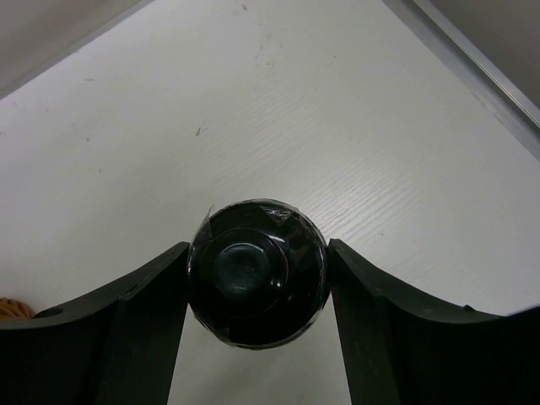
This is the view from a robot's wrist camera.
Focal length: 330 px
[request] For my lab report, what is the width of the small black-capped bottle?
[reply] ~5.1cm
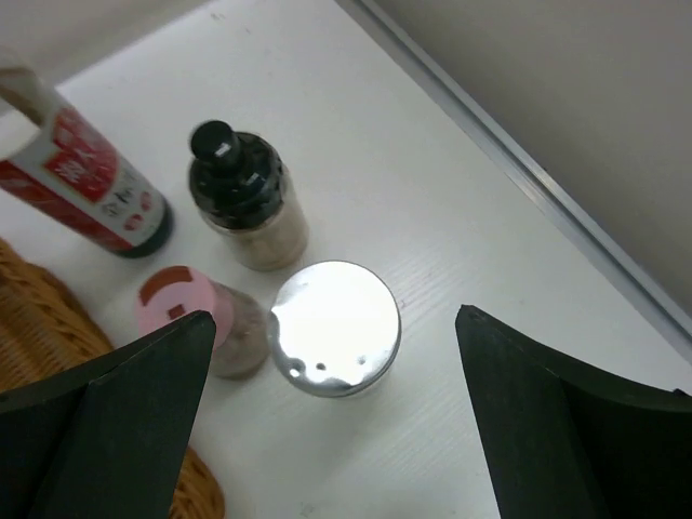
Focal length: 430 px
[request] For my lab report, what is the width of the jar at pixel column 335, row 321?
[reply] ~5.6cm
